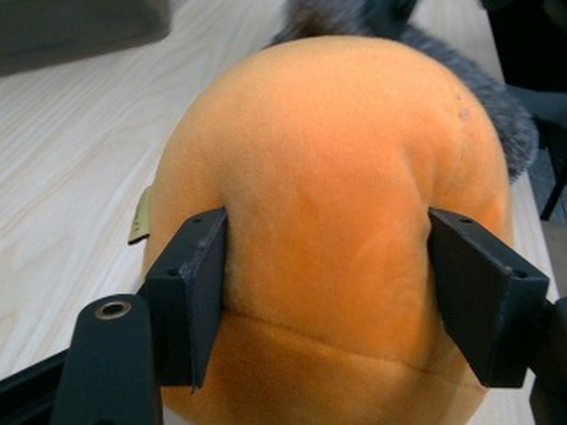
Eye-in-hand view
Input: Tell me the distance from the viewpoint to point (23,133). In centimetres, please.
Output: Maybe 23.5 cm.
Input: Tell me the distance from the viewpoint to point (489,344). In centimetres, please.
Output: Maybe 6.9 cm.
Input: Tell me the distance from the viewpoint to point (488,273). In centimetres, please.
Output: Maybe 7.0 cm.
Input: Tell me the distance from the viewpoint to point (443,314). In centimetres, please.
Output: Maybe 8.5 cm.
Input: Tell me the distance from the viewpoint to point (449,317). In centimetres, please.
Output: Maybe 8.3 cm.
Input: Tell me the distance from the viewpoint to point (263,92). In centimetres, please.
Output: Maybe 9.4 cm.
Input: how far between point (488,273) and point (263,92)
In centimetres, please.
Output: ~6.4 cm
